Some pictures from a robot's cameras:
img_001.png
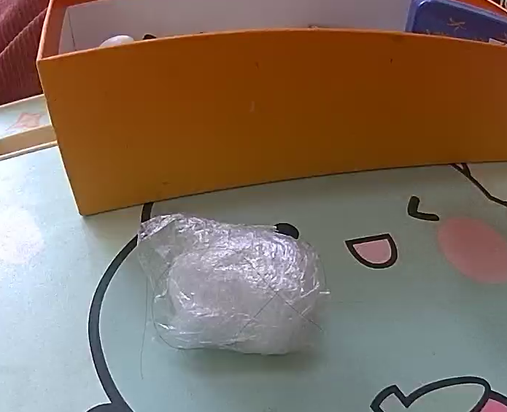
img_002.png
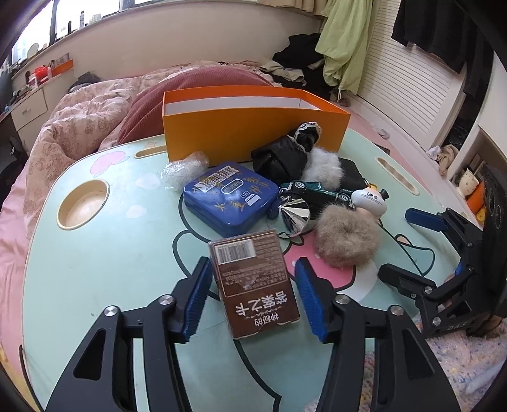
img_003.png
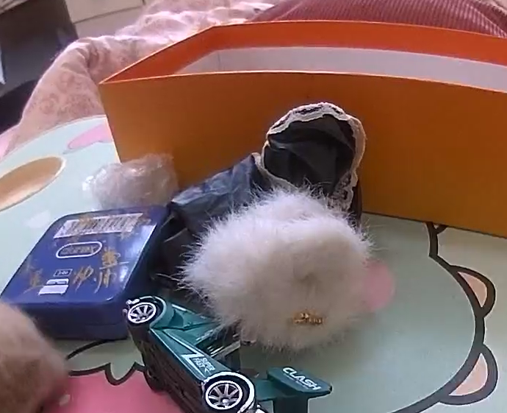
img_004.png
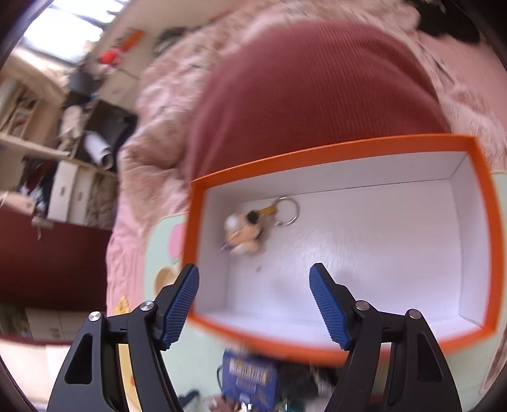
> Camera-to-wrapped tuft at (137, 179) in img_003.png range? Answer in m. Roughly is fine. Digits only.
0.22
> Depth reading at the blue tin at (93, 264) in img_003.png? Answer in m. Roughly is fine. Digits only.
0.17
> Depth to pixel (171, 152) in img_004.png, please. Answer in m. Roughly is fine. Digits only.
0.43
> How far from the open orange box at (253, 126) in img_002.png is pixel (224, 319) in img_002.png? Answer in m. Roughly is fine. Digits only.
0.17
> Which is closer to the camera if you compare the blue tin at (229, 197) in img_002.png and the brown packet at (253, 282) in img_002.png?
brown packet
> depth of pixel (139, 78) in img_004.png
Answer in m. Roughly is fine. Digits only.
0.79
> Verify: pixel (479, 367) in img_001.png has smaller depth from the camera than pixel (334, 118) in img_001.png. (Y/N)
Y
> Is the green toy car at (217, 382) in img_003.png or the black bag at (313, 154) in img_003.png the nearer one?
green toy car
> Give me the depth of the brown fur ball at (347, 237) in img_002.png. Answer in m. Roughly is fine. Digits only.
0.13
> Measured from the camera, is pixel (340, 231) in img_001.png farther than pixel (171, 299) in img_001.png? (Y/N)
Y
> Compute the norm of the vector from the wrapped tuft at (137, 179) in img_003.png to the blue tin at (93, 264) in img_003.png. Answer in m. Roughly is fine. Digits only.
0.06
